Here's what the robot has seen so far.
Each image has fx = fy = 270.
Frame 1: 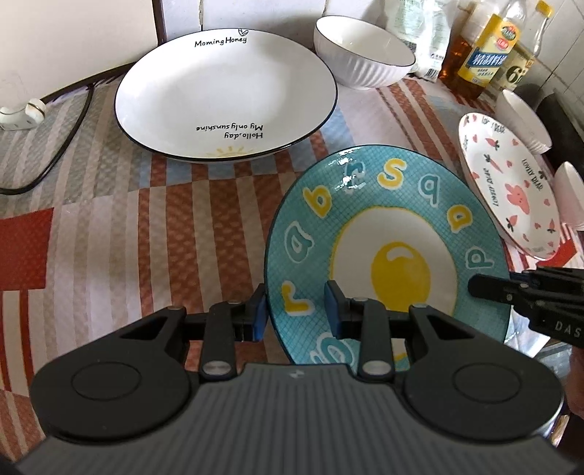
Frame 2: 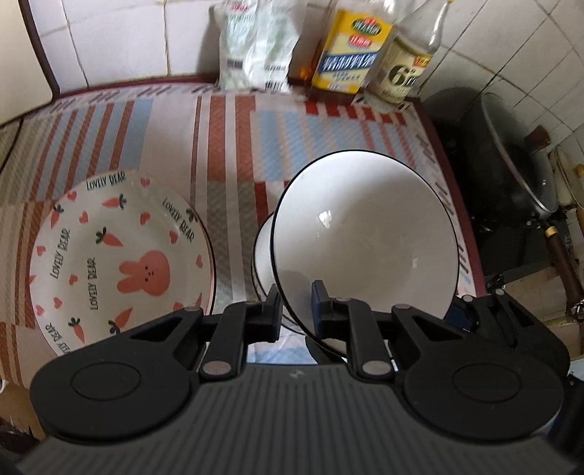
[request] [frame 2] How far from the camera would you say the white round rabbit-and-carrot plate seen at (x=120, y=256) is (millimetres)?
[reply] ~246 mm.
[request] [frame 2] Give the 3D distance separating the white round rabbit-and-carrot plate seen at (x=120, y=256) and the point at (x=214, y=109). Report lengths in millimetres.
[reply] ~227 mm.
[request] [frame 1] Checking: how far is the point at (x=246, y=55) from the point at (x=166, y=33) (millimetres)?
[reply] ~106 mm.
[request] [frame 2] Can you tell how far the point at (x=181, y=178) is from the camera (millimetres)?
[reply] ~305 mm.
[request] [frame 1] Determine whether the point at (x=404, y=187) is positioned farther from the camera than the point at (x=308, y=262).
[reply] Yes.
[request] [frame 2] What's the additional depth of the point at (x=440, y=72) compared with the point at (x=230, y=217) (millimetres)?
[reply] ~87 mm.
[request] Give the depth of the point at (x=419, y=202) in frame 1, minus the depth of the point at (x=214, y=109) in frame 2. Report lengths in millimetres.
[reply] -133 mm.
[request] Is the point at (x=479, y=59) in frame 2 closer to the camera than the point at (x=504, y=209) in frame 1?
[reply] No.
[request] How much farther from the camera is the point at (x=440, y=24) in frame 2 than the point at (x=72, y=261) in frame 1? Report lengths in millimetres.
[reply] 73 mm.
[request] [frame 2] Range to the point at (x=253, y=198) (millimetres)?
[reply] ~310 mm.
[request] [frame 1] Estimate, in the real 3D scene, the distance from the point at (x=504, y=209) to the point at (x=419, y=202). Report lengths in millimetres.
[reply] ~159 mm.
